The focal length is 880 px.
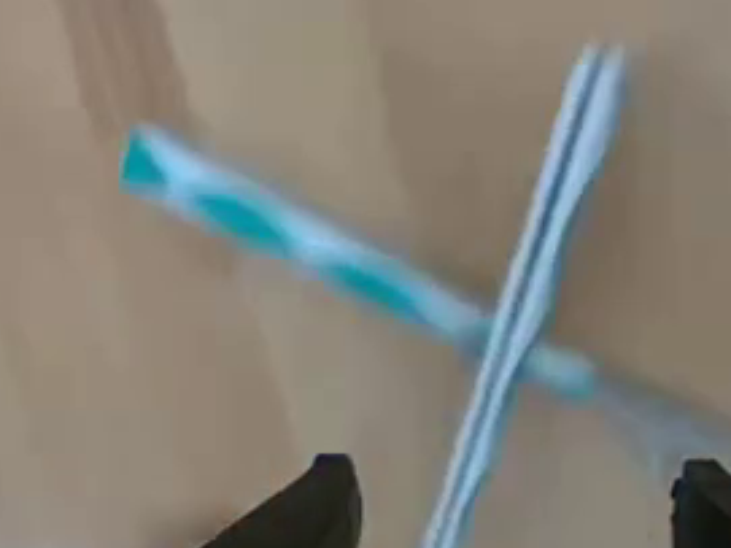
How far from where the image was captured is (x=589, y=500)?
18.7cm

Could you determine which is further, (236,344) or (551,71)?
(236,344)

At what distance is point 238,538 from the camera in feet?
0.255

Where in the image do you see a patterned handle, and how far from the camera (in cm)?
[300,241], 20.3 cm

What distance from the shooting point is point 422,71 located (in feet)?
0.615

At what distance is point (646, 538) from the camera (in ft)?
0.600

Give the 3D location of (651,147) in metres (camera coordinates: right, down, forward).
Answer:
(0.057, -0.025, 0.172)

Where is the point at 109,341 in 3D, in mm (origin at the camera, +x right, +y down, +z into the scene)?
(-65, 18, 227)

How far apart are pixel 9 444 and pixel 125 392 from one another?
43mm

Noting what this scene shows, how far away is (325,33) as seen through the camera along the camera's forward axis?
0.194m

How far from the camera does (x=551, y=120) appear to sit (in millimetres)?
179

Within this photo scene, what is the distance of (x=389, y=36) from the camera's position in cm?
18.9

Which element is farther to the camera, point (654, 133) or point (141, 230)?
point (141, 230)

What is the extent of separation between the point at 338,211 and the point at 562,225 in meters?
0.051

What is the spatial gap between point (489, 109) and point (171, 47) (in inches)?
3.03

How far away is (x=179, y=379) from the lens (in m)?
0.221

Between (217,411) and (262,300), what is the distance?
32 millimetres

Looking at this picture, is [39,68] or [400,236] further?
[39,68]
